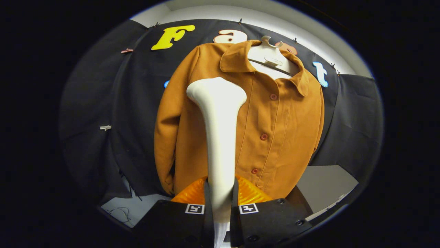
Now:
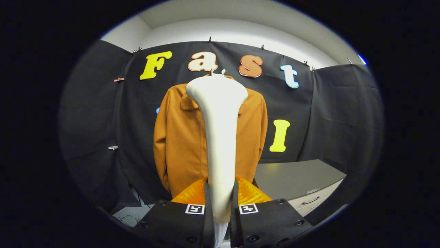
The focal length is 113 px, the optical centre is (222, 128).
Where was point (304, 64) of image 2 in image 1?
[331, 67]
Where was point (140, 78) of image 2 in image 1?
[152, 48]
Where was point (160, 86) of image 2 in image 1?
[174, 58]
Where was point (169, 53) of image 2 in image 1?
[192, 26]
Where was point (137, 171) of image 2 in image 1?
[131, 158]
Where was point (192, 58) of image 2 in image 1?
[219, 33]
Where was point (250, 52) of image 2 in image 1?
[284, 41]
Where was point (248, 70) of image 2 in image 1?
hidden
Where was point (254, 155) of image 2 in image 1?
[306, 158]
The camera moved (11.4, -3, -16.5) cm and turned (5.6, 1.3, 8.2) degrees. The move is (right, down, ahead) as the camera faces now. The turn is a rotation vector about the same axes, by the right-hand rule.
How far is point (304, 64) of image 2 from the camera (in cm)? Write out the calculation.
In image 1: (331, 67)
Lens distortion: too large to triangulate
Depth ≈ 78.3 cm
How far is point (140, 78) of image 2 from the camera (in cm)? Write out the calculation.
In image 1: (152, 48)
Lens distortion: too large to triangulate
Depth ≈ 69.3 cm
